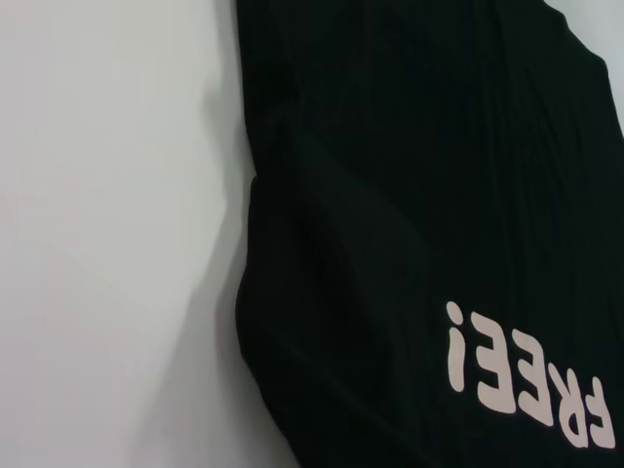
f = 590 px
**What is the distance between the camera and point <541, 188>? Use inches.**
Roughly 19 in.

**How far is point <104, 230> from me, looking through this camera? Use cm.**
I'd say 21 cm.

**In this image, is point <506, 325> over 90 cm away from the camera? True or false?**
False

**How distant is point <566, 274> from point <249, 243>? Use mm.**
Estimated: 290 mm.

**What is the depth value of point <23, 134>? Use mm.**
Somewhere near 203 mm.

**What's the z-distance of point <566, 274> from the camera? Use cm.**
Looks like 44 cm.

